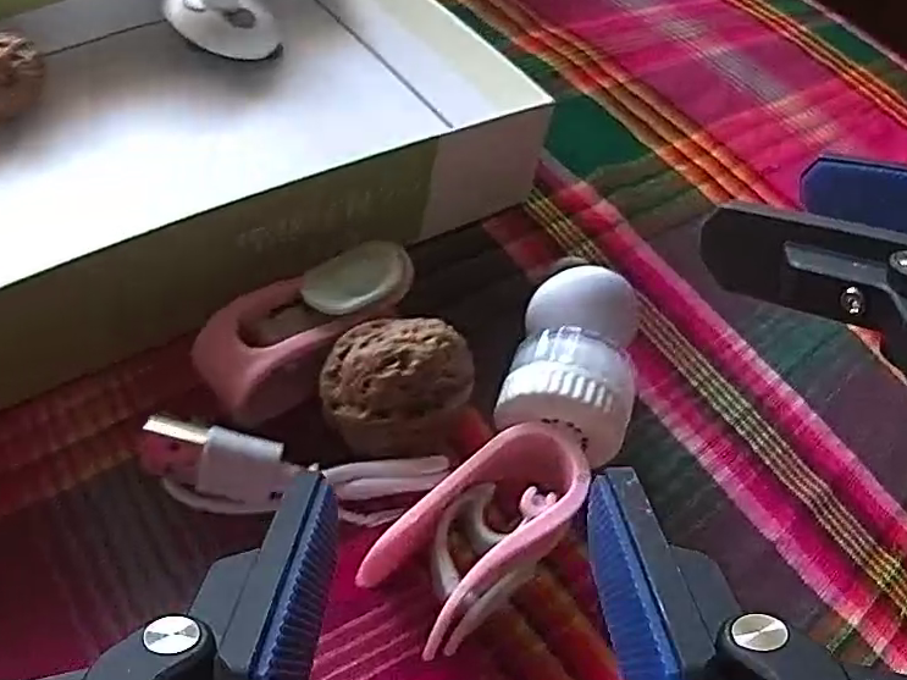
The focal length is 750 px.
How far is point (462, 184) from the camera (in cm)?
18.6
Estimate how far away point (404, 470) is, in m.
0.138
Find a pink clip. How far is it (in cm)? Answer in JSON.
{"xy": [537, 457], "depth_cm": 14.3}
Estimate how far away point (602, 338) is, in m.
0.148
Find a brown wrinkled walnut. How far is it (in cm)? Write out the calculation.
Position in the image: (396, 385)
Edge pixels: (320, 393), (472, 381)
Size in the image = sqrt((472 - 320)**2 + (393 - 381)**2) = 152 px
True size ~ 2.9 cm
Depth = focal length * true size / size in the image = 750 * 2.9 / 152 = 14.3 cm
